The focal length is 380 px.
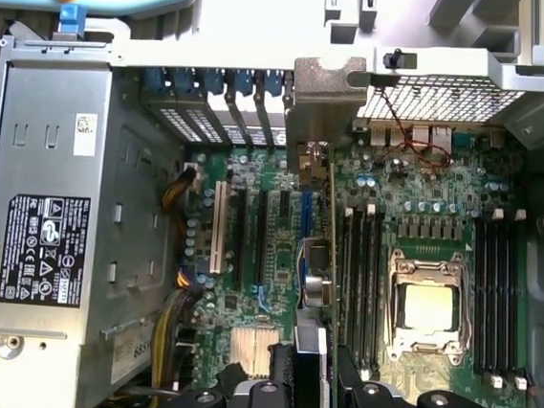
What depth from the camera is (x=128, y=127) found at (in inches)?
10.20

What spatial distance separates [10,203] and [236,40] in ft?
0.91

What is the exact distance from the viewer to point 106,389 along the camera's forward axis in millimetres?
247

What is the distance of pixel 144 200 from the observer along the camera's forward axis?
0.29 metres

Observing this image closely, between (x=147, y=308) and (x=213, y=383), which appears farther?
(x=213, y=383)

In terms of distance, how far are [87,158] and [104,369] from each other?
0.14m

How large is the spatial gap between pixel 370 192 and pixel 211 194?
0.15 metres

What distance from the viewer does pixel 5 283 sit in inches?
8.70

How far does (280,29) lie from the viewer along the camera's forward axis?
1.330 ft

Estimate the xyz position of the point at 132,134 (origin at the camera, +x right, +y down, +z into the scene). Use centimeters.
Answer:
(-9.7, -4.8, 26.5)

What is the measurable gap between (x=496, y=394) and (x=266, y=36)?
1.362ft

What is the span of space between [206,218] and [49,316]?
171 mm

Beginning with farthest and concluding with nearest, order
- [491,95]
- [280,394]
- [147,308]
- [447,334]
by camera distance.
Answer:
[447,334]
[147,308]
[491,95]
[280,394]

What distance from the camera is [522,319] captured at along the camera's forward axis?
1.087 feet

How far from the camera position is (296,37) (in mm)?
403

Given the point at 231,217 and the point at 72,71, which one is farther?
the point at 231,217

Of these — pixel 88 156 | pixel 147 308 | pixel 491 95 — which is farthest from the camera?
pixel 147 308

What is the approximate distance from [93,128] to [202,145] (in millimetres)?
152

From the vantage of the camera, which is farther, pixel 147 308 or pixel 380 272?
pixel 380 272

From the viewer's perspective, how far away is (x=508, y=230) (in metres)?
0.34

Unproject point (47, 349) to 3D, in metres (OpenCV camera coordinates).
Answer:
(-0.130, 0.084, 0.216)

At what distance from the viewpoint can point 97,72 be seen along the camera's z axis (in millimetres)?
234

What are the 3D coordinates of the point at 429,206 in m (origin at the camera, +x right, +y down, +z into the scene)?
(0.150, 0.002, 0.352)
